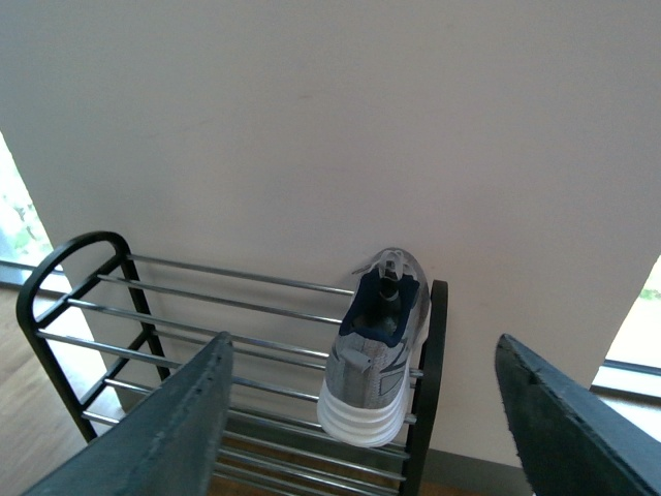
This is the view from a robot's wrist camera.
i need the depth for the racked sneaker
Report lengths in inches. Roughly is fine.
13 in
What is the maximum extent of the racked sneaker? Report lengths in inches. Roughly is fine.
8 in
Determine whether the racked sneaker is narrower than 1.5 in.
Nope
